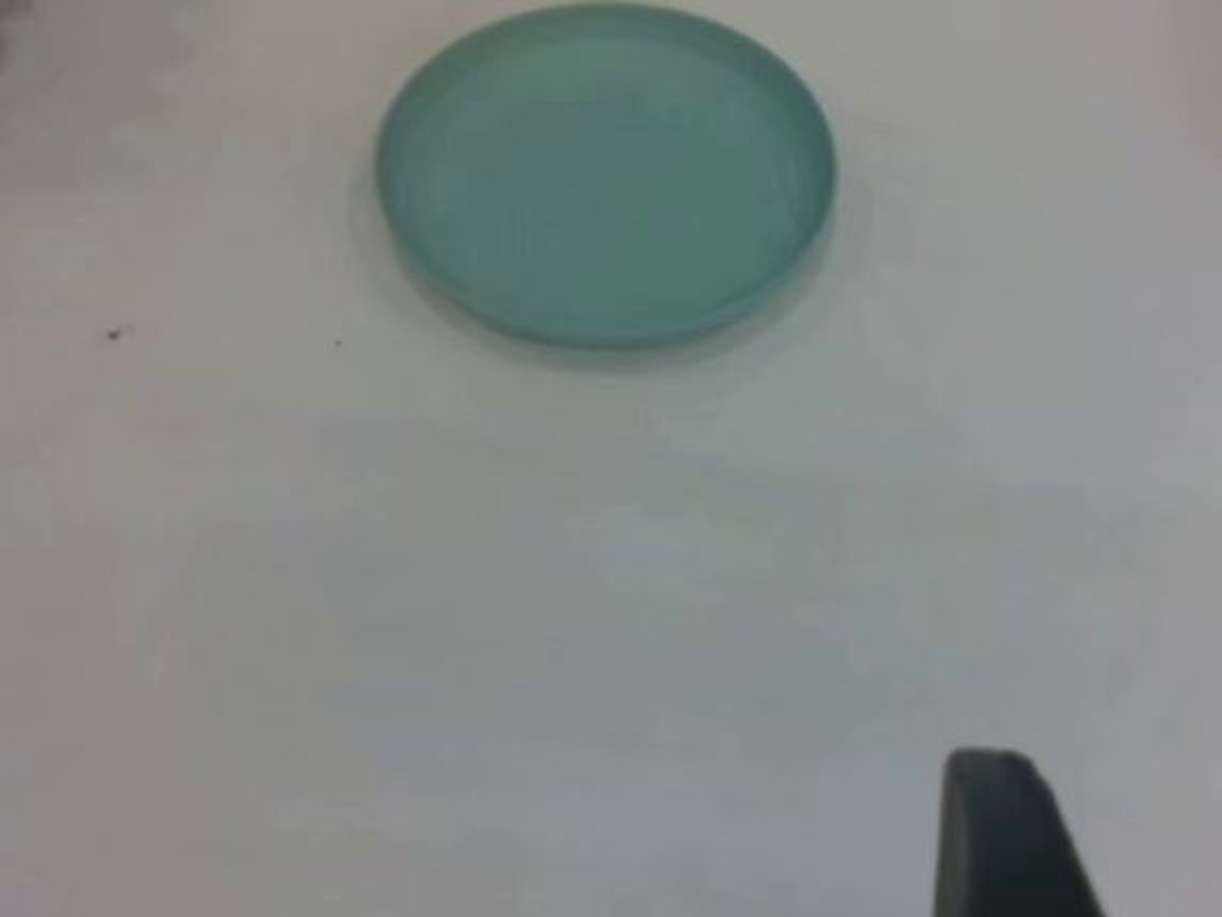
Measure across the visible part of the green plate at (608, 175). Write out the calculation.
True size: about 20.1 cm
Edges: (378, 177), (834, 177)
Size in the image = 834 - 378 = 456 px
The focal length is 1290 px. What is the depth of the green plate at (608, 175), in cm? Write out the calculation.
Distance = focal length * true size / size in the image = 1290 * 20.1 / 456 = 56.9 cm
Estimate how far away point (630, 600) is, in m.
0.485
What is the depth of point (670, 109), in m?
0.610
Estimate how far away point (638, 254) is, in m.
0.565
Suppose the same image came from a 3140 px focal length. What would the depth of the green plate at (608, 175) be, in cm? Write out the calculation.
Distance = focal length * true size / size in the image = 3140 * 20.1 / 456 = 138.4 cm
